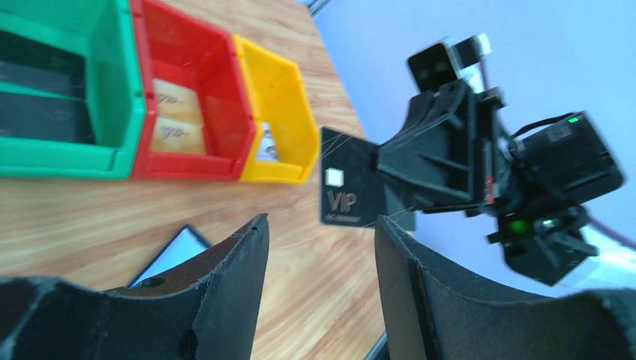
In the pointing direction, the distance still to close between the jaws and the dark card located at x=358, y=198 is 3.1 cm.
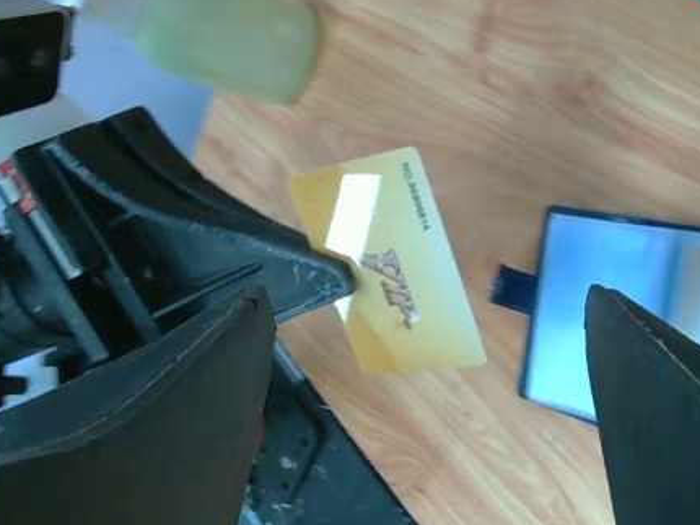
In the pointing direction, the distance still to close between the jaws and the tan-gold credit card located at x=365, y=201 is 8.0 cm.
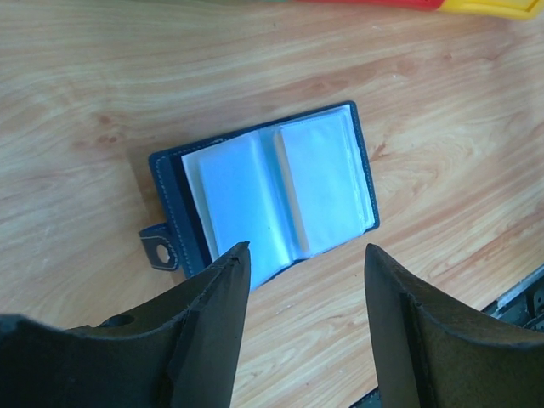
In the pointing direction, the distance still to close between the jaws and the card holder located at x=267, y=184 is 8.2 cm.
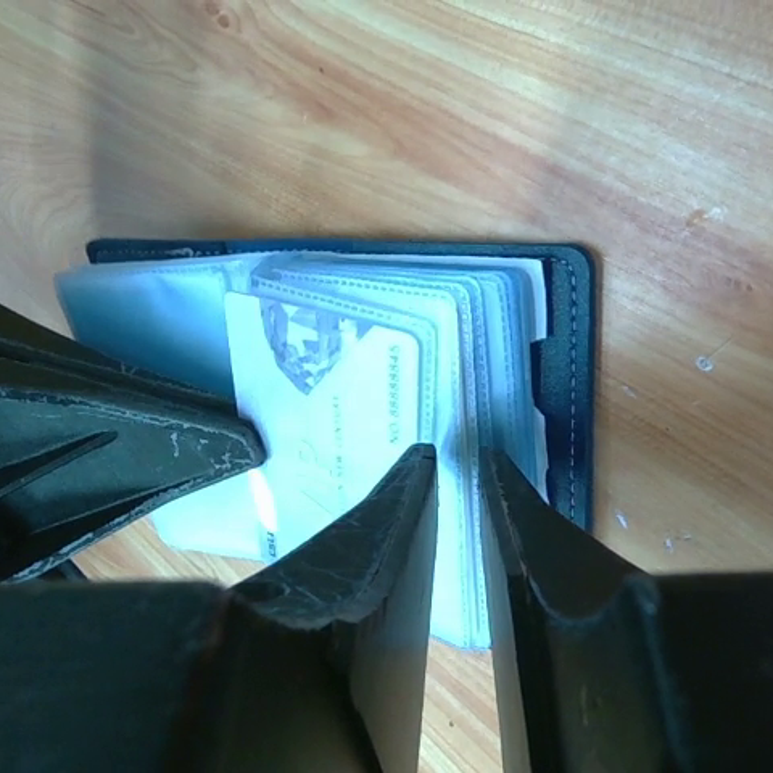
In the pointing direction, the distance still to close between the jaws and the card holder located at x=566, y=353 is 1.2 cm.
